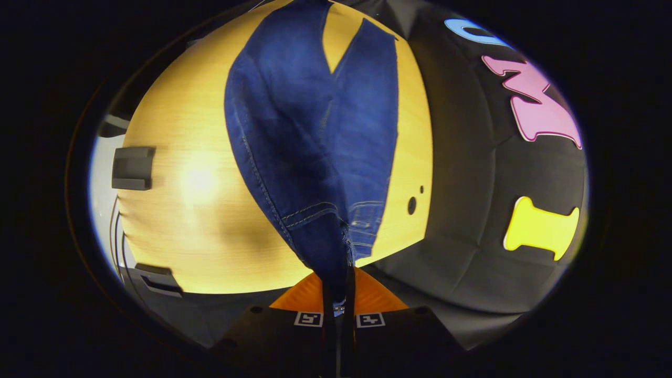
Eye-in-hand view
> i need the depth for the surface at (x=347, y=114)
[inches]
Close to 10.9 in.
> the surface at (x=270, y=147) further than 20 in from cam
No
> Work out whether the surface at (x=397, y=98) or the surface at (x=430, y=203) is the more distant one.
Probably the surface at (x=430, y=203).
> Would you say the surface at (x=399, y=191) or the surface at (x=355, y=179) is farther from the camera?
The more distant is the surface at (x=399, y=191).
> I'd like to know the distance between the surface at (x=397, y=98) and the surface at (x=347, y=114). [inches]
Close to 8.1 in.
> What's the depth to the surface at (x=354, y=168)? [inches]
Depth: 11.7 in.
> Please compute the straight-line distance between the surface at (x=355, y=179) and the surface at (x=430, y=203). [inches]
15.0 in
